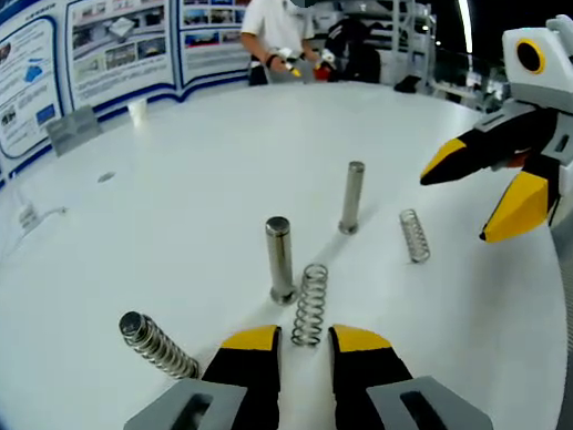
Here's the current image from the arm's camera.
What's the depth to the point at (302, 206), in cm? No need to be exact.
Depth: 22 centimeters.
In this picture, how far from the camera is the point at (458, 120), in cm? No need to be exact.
62 centimeters or so.
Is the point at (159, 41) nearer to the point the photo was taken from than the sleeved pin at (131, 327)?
no
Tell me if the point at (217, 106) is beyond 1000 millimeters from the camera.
no
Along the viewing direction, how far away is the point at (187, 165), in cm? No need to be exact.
Its depth is about 31 centimeters.
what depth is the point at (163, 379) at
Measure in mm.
Roughly 94 millimeters.
